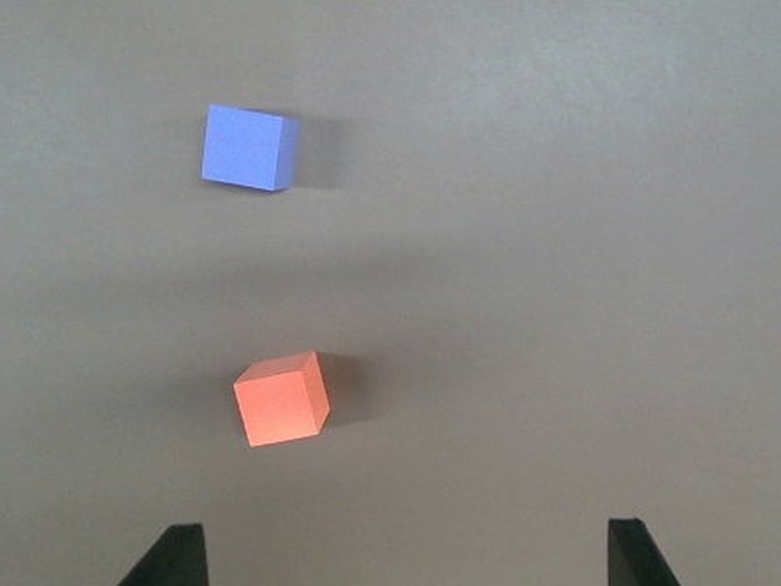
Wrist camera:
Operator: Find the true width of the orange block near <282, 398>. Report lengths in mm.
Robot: 79
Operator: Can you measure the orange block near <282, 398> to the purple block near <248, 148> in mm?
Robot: 215
